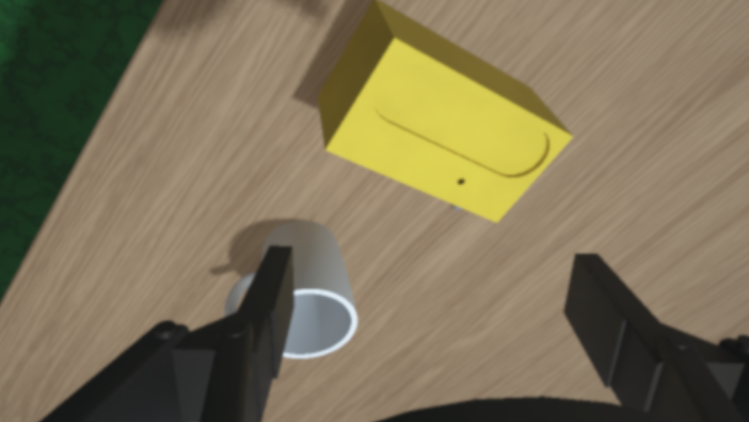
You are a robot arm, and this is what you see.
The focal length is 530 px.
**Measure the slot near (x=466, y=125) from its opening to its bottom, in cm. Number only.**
0.4

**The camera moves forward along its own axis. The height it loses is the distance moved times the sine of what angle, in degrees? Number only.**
50

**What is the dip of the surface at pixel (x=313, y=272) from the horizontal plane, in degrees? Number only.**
87

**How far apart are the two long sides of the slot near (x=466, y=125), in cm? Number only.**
3.9

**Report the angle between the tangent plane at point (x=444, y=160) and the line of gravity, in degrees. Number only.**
90

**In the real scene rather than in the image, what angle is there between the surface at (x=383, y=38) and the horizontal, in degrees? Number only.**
90

